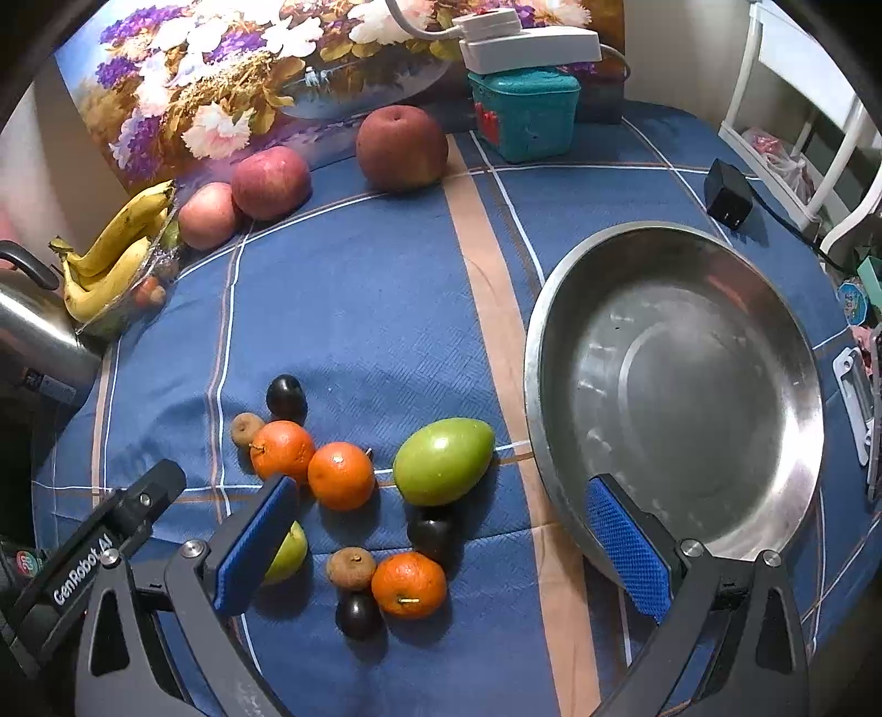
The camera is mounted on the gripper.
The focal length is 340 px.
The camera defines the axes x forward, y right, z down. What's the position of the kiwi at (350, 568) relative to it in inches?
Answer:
5.9, -1.8, 3.9
